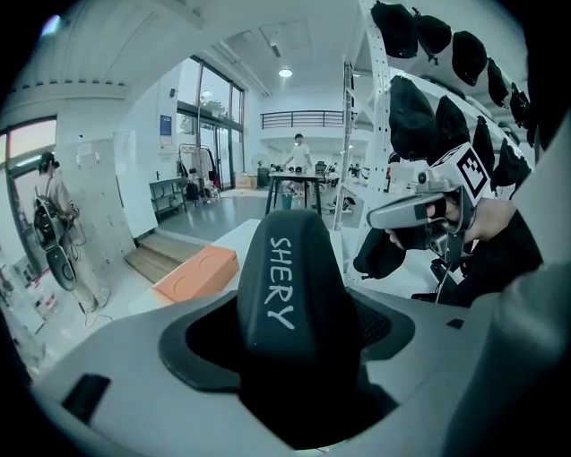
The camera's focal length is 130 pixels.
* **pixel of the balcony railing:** (x=301, y=118)
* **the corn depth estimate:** Not visible.
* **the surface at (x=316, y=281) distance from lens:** 9 centimeters.
